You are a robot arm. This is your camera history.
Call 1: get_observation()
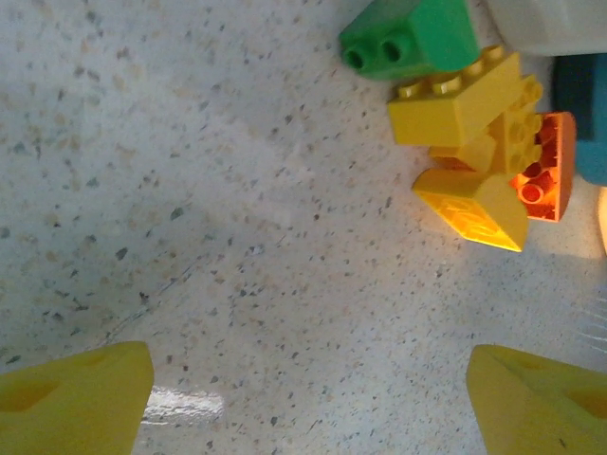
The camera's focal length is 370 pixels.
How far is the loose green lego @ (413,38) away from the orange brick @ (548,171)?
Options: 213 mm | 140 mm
140 mm
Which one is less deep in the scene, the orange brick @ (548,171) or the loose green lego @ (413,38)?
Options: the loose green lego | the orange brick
the loose green lego
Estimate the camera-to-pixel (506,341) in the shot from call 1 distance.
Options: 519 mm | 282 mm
282 mm
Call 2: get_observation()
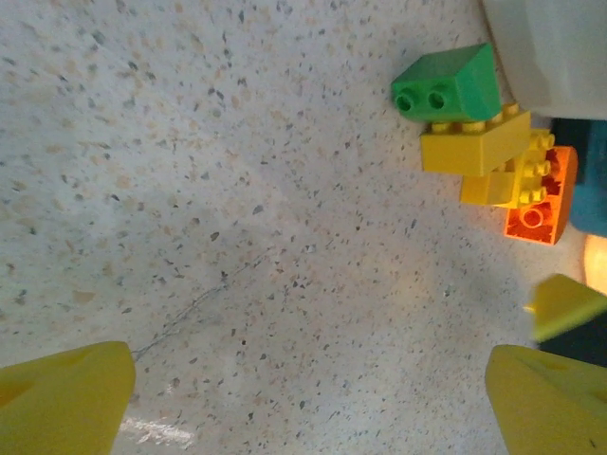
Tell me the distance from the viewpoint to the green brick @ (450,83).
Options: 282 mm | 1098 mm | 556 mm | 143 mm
143 mm
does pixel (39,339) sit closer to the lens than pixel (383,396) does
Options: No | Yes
Yes
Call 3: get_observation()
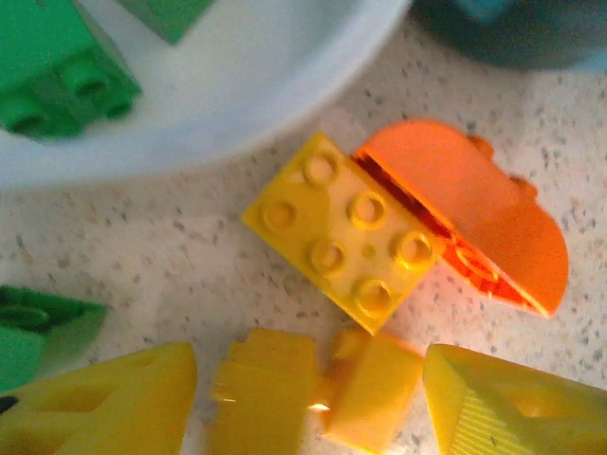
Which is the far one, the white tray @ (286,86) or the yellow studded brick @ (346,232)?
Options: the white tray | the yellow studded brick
the yellow studded brick
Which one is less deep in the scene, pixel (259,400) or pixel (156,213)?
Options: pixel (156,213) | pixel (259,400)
pixel (259,400)
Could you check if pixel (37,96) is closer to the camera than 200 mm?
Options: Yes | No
Yes
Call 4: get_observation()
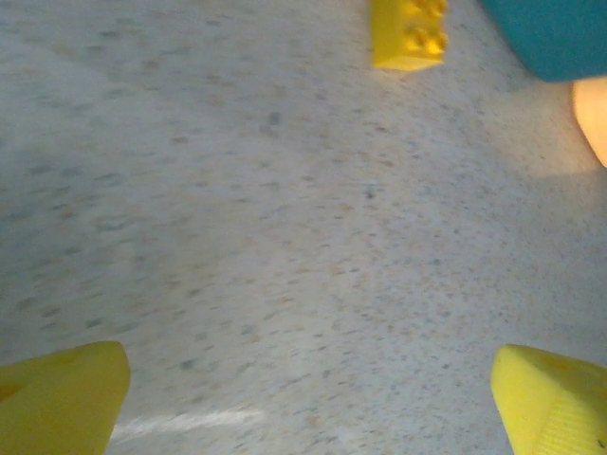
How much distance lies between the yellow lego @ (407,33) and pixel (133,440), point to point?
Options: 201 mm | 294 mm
201 mm
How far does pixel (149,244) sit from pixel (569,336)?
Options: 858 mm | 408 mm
408 mm
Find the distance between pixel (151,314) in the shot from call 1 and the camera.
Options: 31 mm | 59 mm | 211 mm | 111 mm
111 mm
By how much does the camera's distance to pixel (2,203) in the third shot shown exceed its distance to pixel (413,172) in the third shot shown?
21 mm.
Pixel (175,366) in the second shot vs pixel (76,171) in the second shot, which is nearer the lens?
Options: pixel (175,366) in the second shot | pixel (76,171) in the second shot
pixel (76,171) in the second shot
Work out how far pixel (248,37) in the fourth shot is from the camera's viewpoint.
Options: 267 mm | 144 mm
144 mm
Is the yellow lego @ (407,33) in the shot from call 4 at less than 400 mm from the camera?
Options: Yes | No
Yes
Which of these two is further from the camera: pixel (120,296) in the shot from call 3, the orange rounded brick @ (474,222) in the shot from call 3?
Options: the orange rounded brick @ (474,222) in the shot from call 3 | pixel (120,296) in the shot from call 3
pixel (120,296) in the shot from call 3
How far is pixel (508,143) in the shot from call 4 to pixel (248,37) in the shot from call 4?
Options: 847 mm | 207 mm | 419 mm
207 mm
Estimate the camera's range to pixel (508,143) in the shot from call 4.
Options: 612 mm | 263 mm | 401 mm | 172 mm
263 mm
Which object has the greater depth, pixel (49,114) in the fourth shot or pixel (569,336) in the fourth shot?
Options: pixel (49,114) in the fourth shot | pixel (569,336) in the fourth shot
pixel (569,336) in the fourth shot
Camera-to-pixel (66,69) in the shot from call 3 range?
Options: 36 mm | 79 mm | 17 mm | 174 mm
79 mm
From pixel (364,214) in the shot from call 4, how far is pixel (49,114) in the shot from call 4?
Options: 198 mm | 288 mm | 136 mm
136 mm
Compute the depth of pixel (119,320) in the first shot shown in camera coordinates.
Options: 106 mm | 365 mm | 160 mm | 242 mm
106 mm
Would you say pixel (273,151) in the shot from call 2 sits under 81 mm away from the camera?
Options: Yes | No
No
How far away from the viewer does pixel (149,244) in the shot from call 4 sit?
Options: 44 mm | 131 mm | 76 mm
131 mm
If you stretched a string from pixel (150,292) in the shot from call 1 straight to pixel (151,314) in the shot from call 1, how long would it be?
7 mm.
